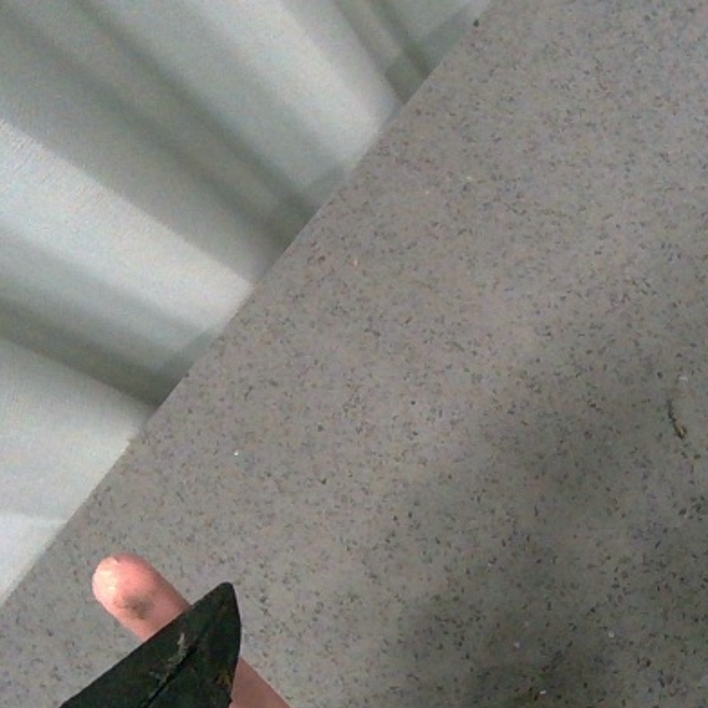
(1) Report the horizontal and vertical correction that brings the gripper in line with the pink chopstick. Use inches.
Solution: 2 left, 0 up
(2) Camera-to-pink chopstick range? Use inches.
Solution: 3
